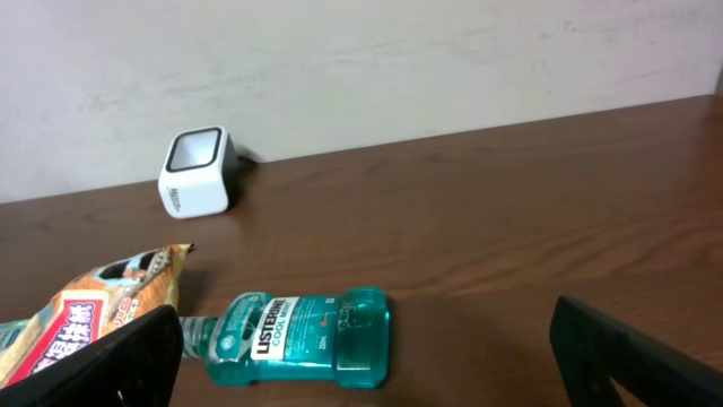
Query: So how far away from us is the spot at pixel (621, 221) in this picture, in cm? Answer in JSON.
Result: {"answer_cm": 35.5}
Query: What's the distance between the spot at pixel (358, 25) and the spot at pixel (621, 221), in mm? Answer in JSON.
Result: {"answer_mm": 400}
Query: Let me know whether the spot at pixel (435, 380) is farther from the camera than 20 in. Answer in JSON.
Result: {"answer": false}
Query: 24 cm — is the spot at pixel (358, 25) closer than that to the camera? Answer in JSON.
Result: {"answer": false}
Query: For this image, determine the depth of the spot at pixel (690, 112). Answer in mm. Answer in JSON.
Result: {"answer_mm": 521}
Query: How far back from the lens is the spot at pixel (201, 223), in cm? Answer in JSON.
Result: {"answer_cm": 48.3}
